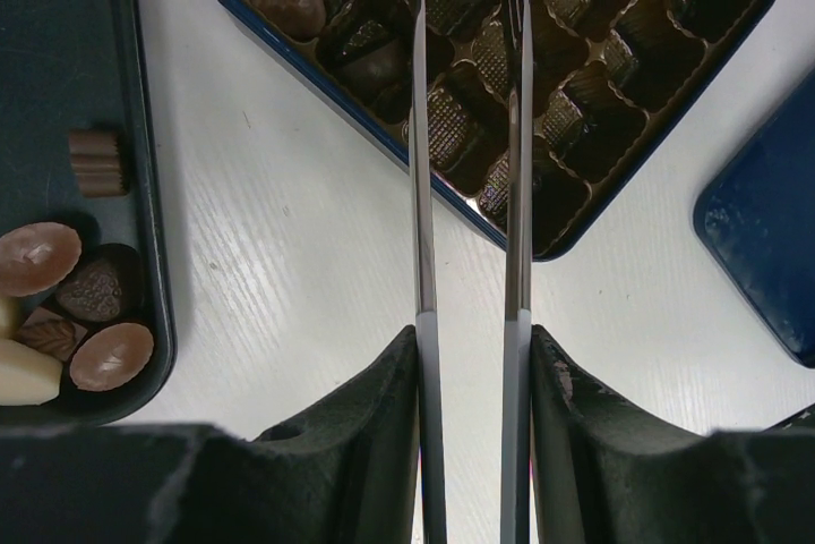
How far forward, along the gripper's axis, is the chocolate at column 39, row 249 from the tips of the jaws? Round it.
5 centimetres
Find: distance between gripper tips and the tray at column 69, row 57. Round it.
20 centimetres
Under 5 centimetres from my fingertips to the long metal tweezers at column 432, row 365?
Yes
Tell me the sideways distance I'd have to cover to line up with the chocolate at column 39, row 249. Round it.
Left: 18 centimetres
